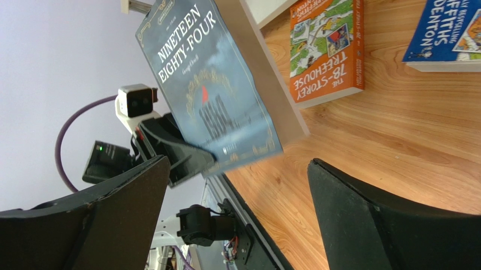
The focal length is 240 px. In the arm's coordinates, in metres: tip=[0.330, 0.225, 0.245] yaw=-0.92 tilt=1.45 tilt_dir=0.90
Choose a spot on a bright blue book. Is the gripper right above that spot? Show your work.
Bright blue book: at (446, 33)
Where the gripper would land: (445, 190)
Offset right in the image ≈ 0.060 m
Offset up in the image ≈ 0.134 m
Image right, in the arm's axes = (cos(yaw), sin(yaw)) = (cos(-0.92), sin(-0.92)) = (0.606, -0.796)
Image up, in the arm's axes = (-sin(yaw), cos(yaw)) = (0.796, 0.606)
Move = offset right × image right + offset up × image up = 0.060 × (0.606, -0.796) + 0.134 × (0.796, 0.606) = (0.143, 0.033) m
New position = tip + move = (0.330, 0.225) + (0.143, 0.033) = (0.473, 0.258) m
Distance to move = √(0.143² + 0.033²) = 0.147 m
Lined up (within 0.02 m)? 0.147 ≥ 0.02, so no
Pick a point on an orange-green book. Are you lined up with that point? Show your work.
Orange-green book: at (324, 50)
Where the gripper would land: (445, 190)
Offset right in the image ≈ -0.081 m
Offset up in the image ≈ 0.231 m
Image right, in the arm's axes = (cos(yaw), sin(yaw)) = (cos(-0.92), sin(-0.92)) = (0.606, -0.796)
Image up, in the arm's axes = (-sin(yaw), cos(yaw)) = (0.796, 0.606)
Move = offset right × image right + offset up × image up = -0.081 × (0.606, -0.796) + 0.231 × (0.796, 0.606) = (0.135, 0.204) m
New position = tip + move = (0.330, 0.225) + (0.135, 0.204) = (0.465, 0.429) m
Distance to move = √(0.135² + 0.204²) = 0.245 m
Lined up (within 0.02 m)? 0.245 ≥ 0.02, so no
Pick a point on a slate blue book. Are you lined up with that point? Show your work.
Slate blue book: at (209, 95)
Where the gripper would land: (445, 190)
Offset right in the image ≈ -0.080 m
Offset up in the image ≈ 0.095 m
Image right, in the arm's axes = (cos(yaw), sin(yaw)) = (cos(-0.92), sin(-0.92)) = (0.606, -0.796)
Image up, in the arm's axes = (-sin(yaw), cos(yaw)) = (0.796, 0.606)
Move = offset right × image right + offset up × image up = -0.080 × (0.606, -0.796) + 0.095 × (0.796, 0.606) = (0.027, 0.121) m
New position = tip + move = (0.330, 0.225) + (0.027, 0.121) = (0.357, 0.346) m
Distance to move = √(0.027² + 0.121²) = 0.124 m
Lined up (within 0.02 m)? 0.124 ≥ 0.02, so no
